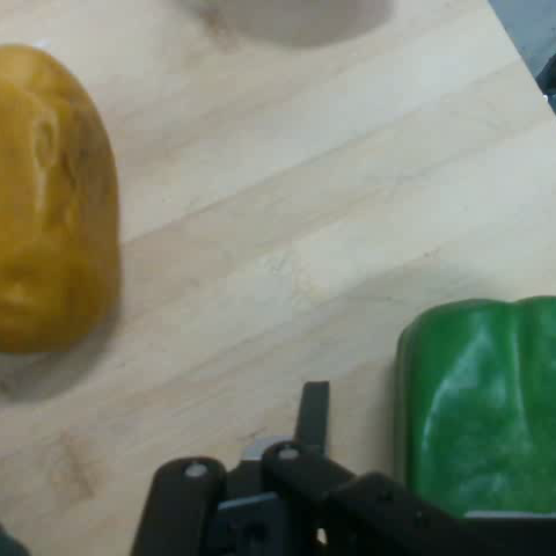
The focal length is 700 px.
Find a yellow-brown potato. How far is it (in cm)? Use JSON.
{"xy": [48, 197], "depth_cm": 19.5}
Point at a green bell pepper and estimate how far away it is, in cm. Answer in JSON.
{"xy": [522, 405], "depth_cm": 16.9}
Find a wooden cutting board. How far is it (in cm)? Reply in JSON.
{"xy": [308, 197], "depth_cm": 24.3}
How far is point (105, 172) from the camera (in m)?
0.227
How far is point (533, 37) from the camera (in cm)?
80.2
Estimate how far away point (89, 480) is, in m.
0.223
